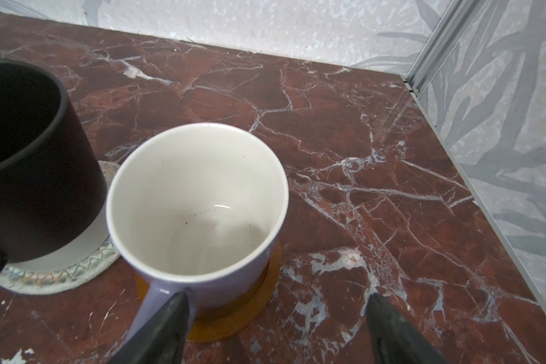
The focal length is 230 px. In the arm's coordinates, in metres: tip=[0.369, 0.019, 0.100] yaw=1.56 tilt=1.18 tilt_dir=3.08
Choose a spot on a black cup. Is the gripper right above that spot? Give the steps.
Black cup: at (29, 185)
Where the gripper would land: (253, 337)
Gap right in the picture: about -0.111 m
Gap up in the picture: about 0.042 m
Picture right, in the arm's axes = (cos(yaw), sin(yaw)) = (cos(1.56), sin(1.56)) = (0.011, 1.000)
Picture up, in the arm's axes = (-sin(yaw), cos(yaw)) = (-1.000, 0.011)
Move = gap right * picture right + gap up * picture up = -0.111 * (0.011, 1.000) + 0.042 * (-1.000, 0.011) = (-0.043, -0.111) m
Target = tip + move = (0.369, 0.019) + (-0.043, -0.111) = (0.326, -0.092) m
Distance to move = sqrt((-0.043)^2 + (-0.111)^2) = 0.119 m
Lined up (within 0.02 m)? 0.119 >= 0.02, so no
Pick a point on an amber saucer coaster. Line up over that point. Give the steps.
Amber saucer coaster: at (222, 321)
Where the gripper would land: (253, 337)
Gap right in the picture: about -0.022 m
Gap up in the picture: about 0.007 m
Picture right, in the arm's axes = (cos(yaw), sin(yaw)) = (cos(1.56), sin(1.56)) = (0.011, 1.000)
Picture up, in the arm's axes = (-sin(yaw), cos(yaw)) = (-1.000, 0.011)
Move = gap right * picture right + gap up * picture up = -0.022 * (0.011, 1.000) + 0.007 * (-1.000, 0.011) = (-0.007, -0.022) m
Target = tip + move = (0.369, 0.019) + (-0.007, -0.022) = (0.362, -0.003) m
Distance to move = sqrt((-0.007)^2 + (-0.022)^2) = 0.023 m
Already lined up (within 0.02 m)? 0.023 >= 0.02, so no
